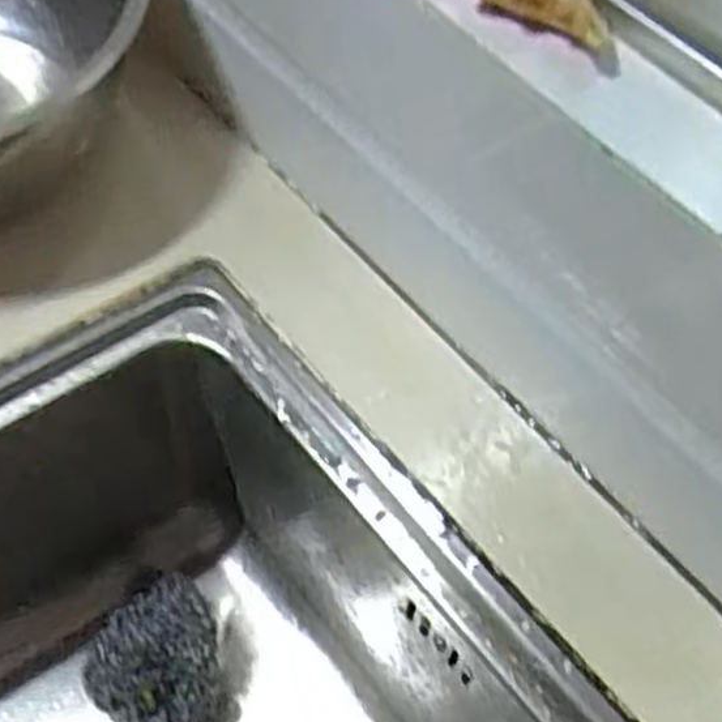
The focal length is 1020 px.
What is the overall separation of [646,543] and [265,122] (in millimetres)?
316

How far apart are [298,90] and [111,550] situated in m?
0.302

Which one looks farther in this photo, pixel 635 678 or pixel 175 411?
pixel 175 411

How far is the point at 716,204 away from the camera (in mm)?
374

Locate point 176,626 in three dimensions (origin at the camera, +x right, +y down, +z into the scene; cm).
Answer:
(-11.3, 16.3, 60.9)

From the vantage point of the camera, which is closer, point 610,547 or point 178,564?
point 610,547

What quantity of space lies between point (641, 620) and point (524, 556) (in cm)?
6.1

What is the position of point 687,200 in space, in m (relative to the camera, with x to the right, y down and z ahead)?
(0.114, -0.055, 0.375)

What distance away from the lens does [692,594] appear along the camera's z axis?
0.471 m

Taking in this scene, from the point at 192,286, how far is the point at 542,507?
8.73 inches

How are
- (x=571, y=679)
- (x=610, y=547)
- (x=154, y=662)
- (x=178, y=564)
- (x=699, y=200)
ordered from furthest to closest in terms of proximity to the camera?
1. (x=178, y=564)
2. (x=154, y=662)
3. (x=610, y=547)
4. (x=571, y=679)
5. (x=699, y=200)

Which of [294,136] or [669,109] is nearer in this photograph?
[669,109]

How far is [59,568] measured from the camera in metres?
0.627

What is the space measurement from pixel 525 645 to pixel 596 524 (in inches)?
2.92

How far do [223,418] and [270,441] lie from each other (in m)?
0.035

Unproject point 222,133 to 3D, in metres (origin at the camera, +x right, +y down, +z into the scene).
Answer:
(-0.082, -0.132, 0.615)

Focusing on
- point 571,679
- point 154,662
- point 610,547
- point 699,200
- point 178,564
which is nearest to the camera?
point 699,200

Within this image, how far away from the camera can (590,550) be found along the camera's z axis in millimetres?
487

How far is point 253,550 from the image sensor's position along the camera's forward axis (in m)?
0.666

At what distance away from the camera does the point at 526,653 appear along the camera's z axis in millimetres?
446

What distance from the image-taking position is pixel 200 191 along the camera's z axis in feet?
2.042

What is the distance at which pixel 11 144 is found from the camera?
540mm

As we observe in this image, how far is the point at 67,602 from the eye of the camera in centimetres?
62.8
